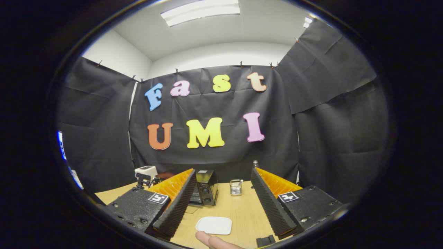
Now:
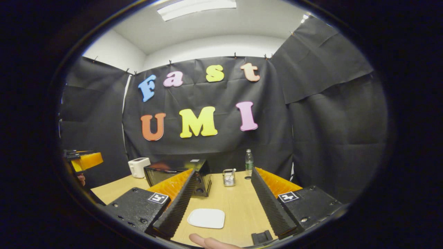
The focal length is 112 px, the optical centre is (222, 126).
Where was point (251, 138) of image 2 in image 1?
[258, 149]
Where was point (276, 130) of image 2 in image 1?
[282, 141]
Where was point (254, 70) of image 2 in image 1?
[260, 80]
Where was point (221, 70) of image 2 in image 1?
[228, 80]
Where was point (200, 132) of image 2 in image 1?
[207, 143]
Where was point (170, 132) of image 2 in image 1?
[177, 142]
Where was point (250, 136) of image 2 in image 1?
[257, 147]
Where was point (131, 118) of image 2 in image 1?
[137, 126]
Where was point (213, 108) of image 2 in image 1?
[220, 119]
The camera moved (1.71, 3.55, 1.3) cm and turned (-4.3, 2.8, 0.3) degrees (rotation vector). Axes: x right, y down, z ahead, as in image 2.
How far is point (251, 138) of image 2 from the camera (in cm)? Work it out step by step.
Same point in image 1: (258, 149)
Lens distortion: small
With the camera's turn undone = (258, 149) rotated by (4.3, -2.8, -0.3) degrees = (252, 140)
Disparity in y = 140 - 138 = 2 px, too small to triangulate
Estimated depth ≈ 100.9 cm
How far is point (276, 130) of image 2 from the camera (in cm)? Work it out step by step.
Same point in image 1: (282, 141)
Lens distortion: too large to triangulate
Estimated depth ≈ 96.3 cm
